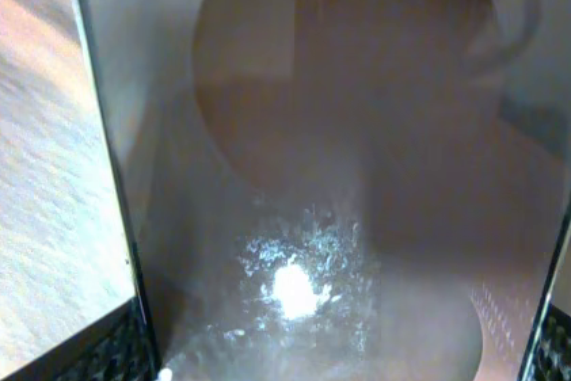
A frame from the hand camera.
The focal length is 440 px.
* **fingertip-to-phone displacement:** right 0.3 centimetres, up 5.4 centimetres, forward 0.4 centimetres
